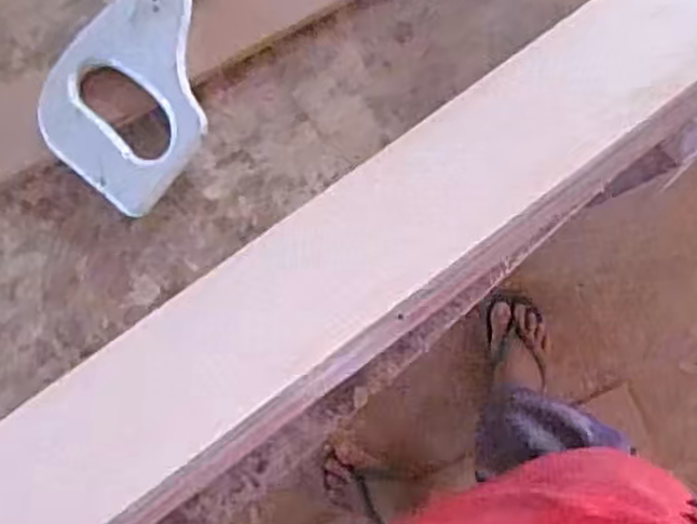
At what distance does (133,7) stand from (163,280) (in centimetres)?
18.5

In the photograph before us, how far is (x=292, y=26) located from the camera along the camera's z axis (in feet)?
1.923

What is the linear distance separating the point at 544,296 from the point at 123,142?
3.147ft

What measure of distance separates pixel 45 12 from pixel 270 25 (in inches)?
6.12

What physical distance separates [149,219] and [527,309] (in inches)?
35.69

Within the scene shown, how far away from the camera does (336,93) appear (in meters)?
0.574

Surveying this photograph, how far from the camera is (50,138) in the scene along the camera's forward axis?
537 millimetres

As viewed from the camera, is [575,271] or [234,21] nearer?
[234,21]

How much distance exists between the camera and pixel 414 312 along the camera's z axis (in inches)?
15.69

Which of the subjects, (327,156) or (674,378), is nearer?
(327,156)

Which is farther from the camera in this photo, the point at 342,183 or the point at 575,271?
the point at 575,271

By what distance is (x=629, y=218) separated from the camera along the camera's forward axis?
138.1 cm

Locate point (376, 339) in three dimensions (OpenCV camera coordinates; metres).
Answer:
(0.014, 0.039, 0.400)

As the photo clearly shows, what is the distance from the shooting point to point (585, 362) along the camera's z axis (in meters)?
1.353

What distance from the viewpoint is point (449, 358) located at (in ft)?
4.422

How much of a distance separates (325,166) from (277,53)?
9.1 cm

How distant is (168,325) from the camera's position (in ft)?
1.736

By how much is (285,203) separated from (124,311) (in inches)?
5.16

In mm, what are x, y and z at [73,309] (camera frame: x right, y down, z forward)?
(-185, 32, 571)

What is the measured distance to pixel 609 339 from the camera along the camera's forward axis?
1.370 m

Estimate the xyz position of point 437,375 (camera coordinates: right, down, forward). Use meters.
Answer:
(0.153, 0.192, 1.354)
